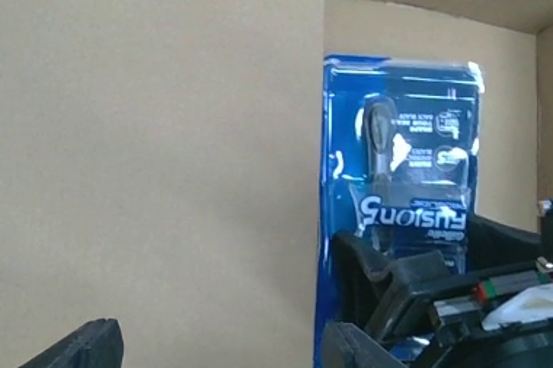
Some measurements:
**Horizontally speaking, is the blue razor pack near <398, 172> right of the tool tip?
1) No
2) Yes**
2

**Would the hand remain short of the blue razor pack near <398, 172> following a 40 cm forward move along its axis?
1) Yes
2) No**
2

